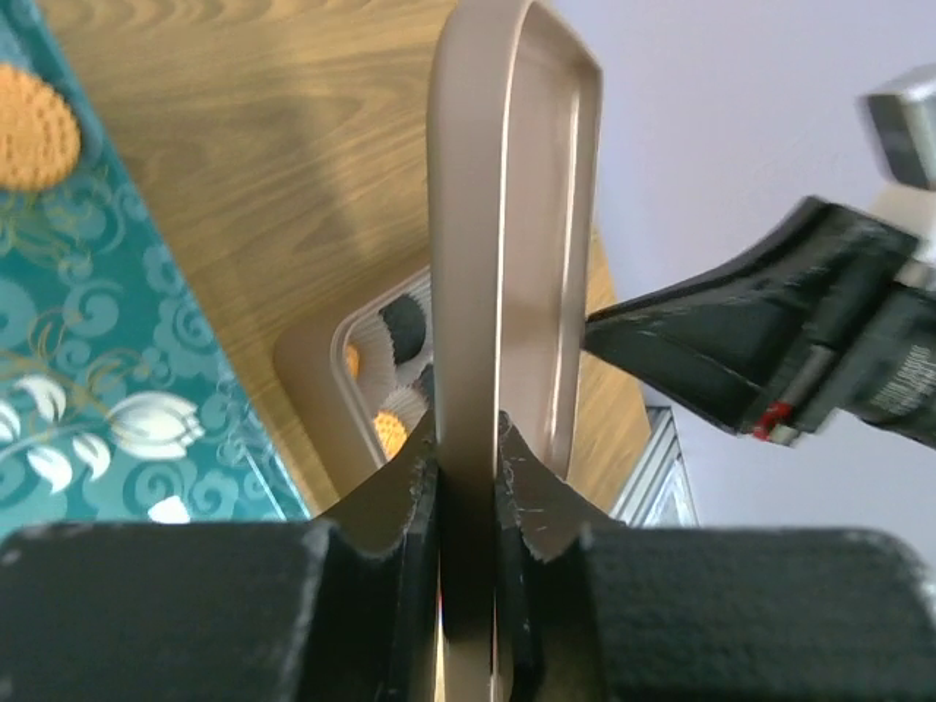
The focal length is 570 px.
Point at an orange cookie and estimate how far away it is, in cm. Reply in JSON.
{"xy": [32, 125], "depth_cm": 22.4}
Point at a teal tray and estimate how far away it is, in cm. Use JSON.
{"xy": [88, 366], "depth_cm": 24.3}
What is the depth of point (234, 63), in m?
0.309
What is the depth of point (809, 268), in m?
0.229
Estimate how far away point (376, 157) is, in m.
0.389
